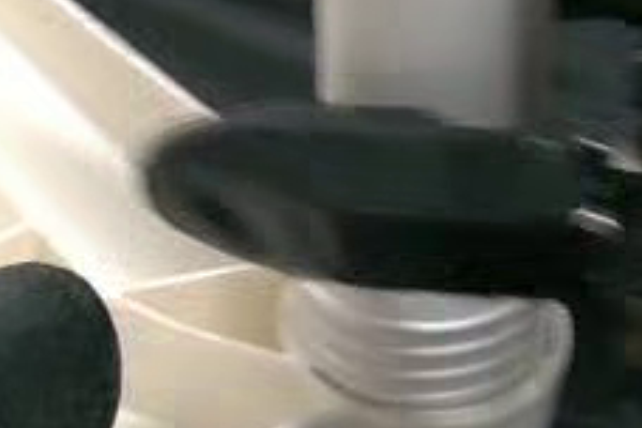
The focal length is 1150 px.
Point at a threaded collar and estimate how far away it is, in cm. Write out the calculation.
Position in the image: (423, 344)
Endpoints: (286, 339), (539, 361)
Span in the image = sqrt((539 - 286)^2 + (361 - 339)^2) = 254 px
Actual span ≈ 4.2 cm
Distance from the camera = focal length * actual span / span in the image = 1150 * 4.2 / 254 = 19.0 cm
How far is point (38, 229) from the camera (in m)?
0.253
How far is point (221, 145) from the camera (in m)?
0.158
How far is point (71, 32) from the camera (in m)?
0.290
